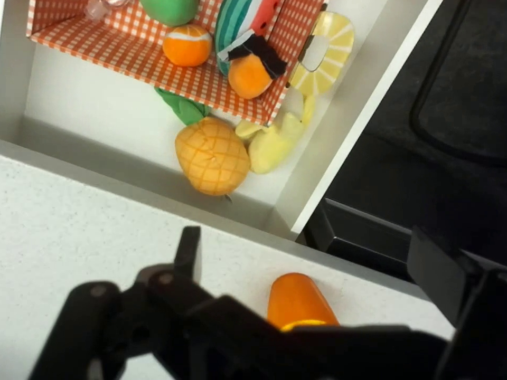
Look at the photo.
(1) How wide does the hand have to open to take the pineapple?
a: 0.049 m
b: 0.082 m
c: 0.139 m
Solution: b: 0.082 m
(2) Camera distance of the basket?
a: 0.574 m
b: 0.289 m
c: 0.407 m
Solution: c: 0.407 m
